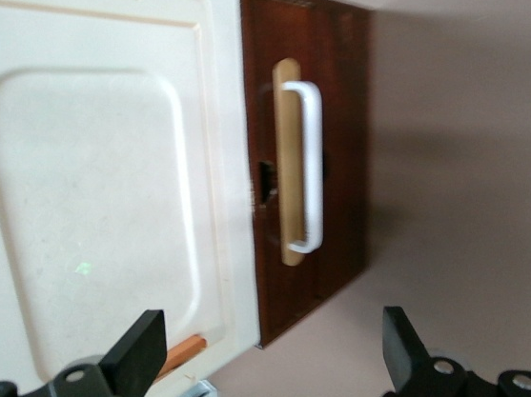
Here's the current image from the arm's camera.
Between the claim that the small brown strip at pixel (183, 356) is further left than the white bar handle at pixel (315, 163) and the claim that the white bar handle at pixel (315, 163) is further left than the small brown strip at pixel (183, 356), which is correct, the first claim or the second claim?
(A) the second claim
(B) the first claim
B
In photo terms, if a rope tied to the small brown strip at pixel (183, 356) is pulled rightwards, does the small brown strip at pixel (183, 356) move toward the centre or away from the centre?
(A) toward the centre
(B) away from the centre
A
